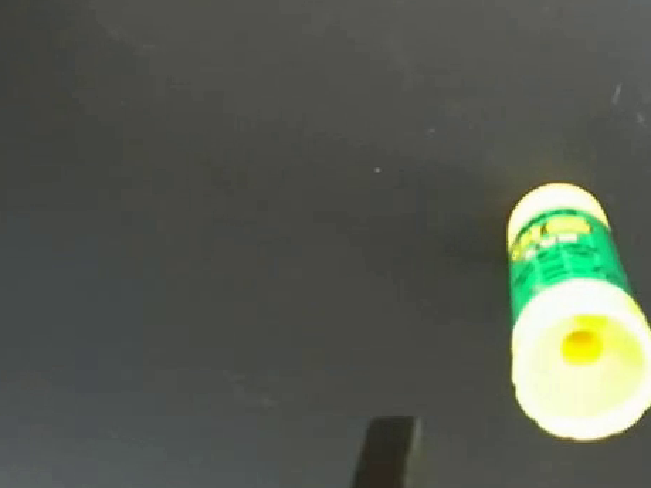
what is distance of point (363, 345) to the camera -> Along the camera's viewing axis, point (363, 345) is 13.3 in out.
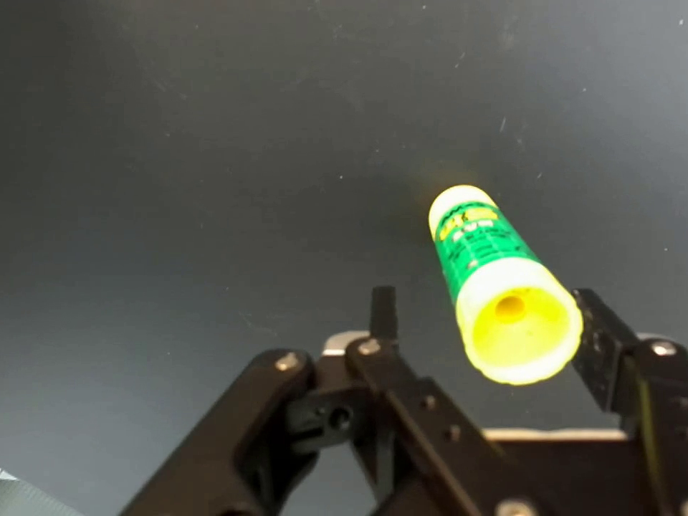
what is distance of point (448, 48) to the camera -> Along the camera's viewing axis, point (448, 48) is 8.4 in out.
